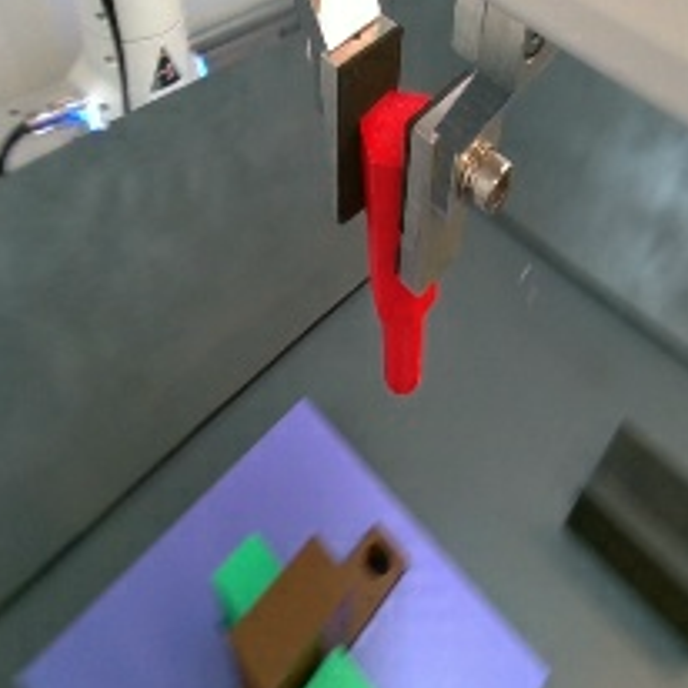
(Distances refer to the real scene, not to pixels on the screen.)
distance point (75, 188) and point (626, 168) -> 569mm
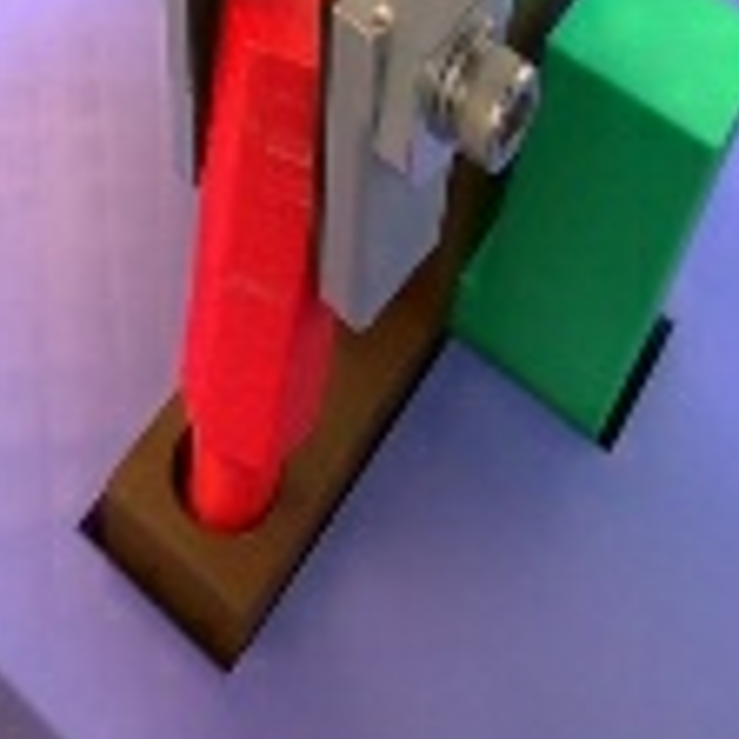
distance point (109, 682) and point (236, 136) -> 72mm
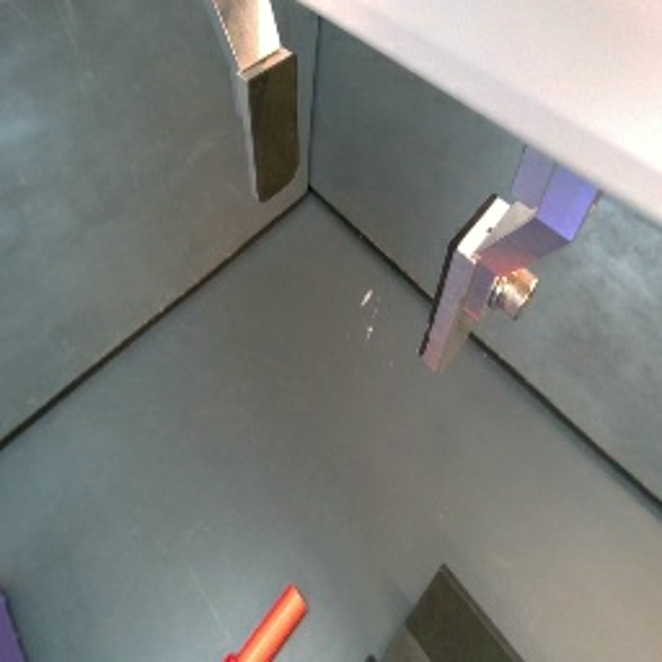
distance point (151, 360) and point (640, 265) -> 386mm
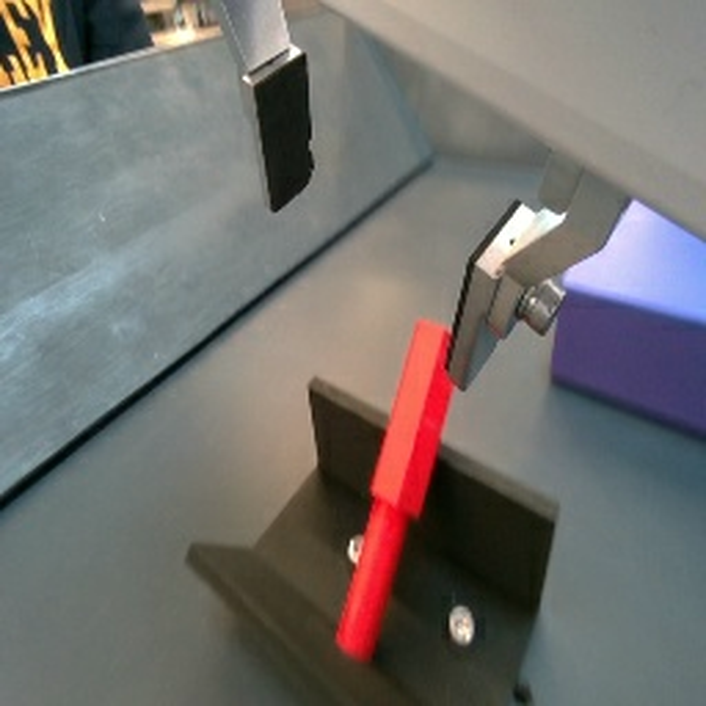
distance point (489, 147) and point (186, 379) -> 429mm
